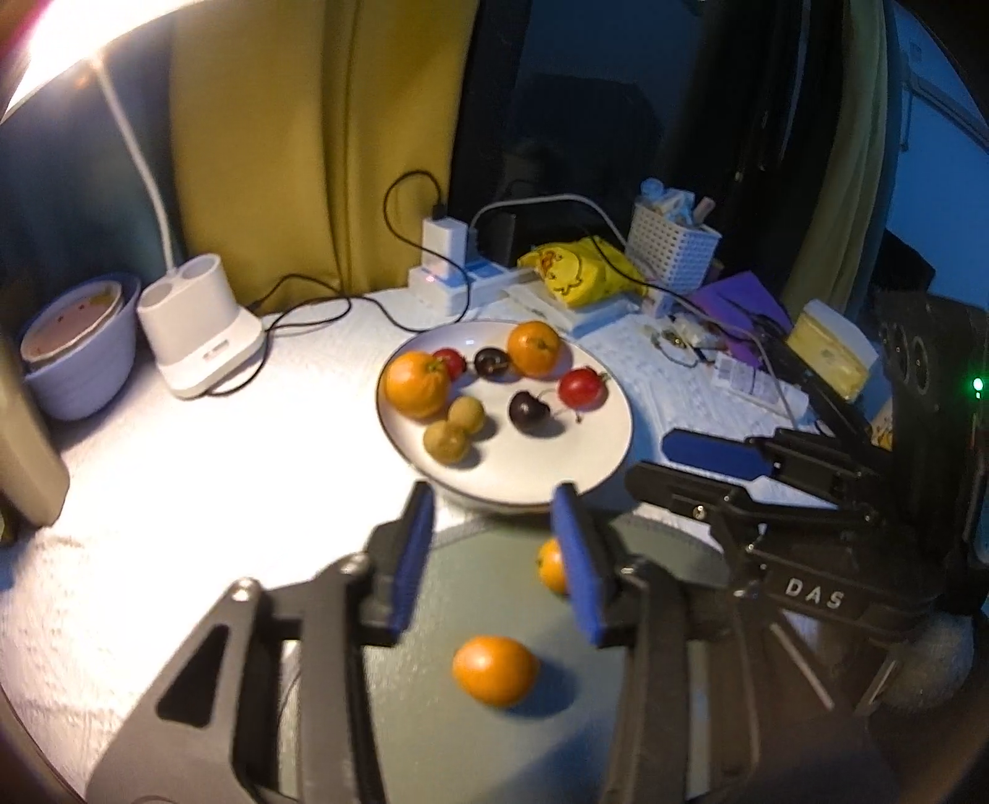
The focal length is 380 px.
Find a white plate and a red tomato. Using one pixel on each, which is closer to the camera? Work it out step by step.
White plate: pixel (513, 470), depth ≈ 24.0 cm
Red tomato: pixel (581, 386), depth ≈ 27.6 cm
Comparison: 24.0 < 27.6
Closer to the camera: white plate
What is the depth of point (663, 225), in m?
0.411
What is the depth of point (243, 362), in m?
0.268
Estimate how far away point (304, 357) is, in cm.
29.8
